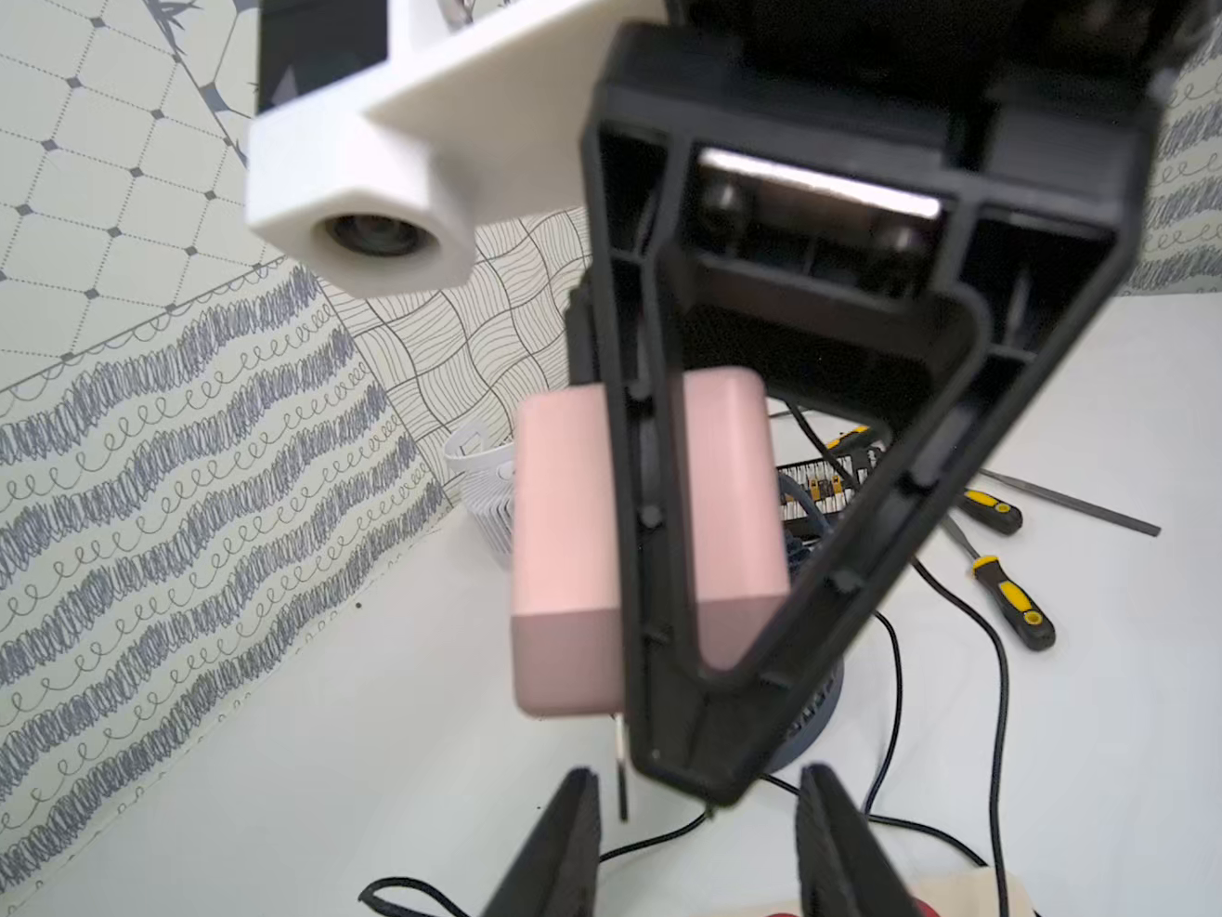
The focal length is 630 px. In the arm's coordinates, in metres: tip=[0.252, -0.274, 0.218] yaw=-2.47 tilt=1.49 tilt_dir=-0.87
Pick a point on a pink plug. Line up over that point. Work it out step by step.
Pink plug: at (563, 530)
Spot straight below the gripper: (701, 801)
Gap right in the image ~ -0.009 m
Gap up in the image ~ 0.020 m
Image right, in the arm's axes = (cos(yaw), sin(yaw)) = (cos(-2.47), sin(-2.47)) = (-0.783, -0.622)
Image up, in the arm's axes = (-sin(yaw), cos(yaw)) = (0.622, -0.783)
Move = gap right * image right + gap up * image up = -0.009 * (-0.783, -0.622) + 0.020 * (0.622, -0.783) = (0.019, -0.010) m
Target = tip + move = (0.252, -0.274) + (0.019, -0.010) = (0.271, -0.284) m
Distance to move = sqrt(0.019**2 + (-0.010)**2) = 0.021 m
Lined up already (within 0.02 m)? 0.021 >= 0.02, so no
